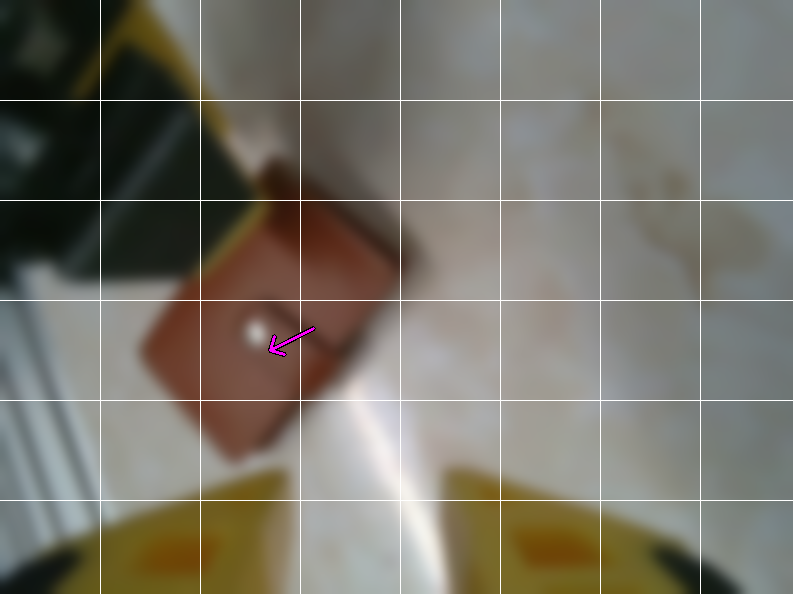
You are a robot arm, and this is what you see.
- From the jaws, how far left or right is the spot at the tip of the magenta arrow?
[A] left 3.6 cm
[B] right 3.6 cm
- [A] left 3.6 cm
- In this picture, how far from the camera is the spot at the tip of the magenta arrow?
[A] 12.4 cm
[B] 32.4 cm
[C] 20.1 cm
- [C] 20.1 cm
